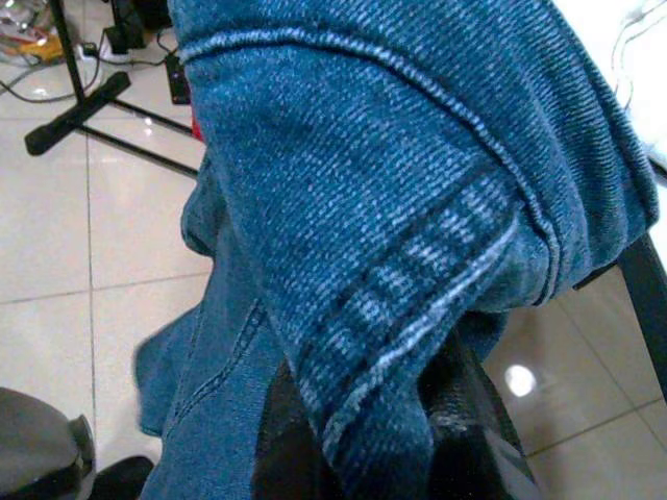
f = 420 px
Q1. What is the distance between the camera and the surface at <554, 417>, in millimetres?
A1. 873 mm.

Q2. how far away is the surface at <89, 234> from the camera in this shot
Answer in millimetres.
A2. 886 mm.

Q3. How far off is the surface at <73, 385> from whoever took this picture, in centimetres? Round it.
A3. 74 cm.

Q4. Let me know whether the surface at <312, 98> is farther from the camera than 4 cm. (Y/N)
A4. Y.

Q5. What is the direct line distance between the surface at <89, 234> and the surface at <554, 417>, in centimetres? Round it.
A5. 105 cm.

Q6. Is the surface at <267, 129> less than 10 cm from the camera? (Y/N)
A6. Y.

